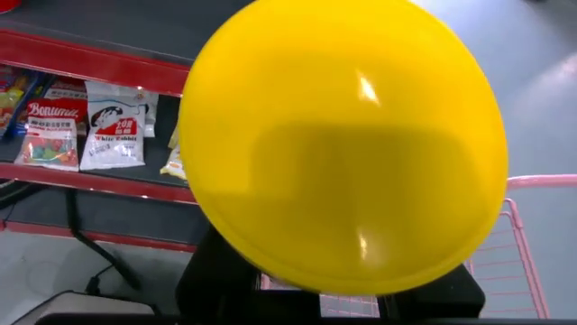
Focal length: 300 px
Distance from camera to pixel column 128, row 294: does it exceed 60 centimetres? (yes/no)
Yes.
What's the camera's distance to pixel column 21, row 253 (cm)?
About 100.0 centimetres from the camera.
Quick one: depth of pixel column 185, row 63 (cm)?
35.4 centimetres, roughly.
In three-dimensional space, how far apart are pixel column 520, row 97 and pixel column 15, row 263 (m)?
Approximately 2.638 metres.
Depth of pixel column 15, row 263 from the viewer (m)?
It's 0.993 metres away.
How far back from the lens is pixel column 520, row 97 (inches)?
Its depth is about 73.8 inches.
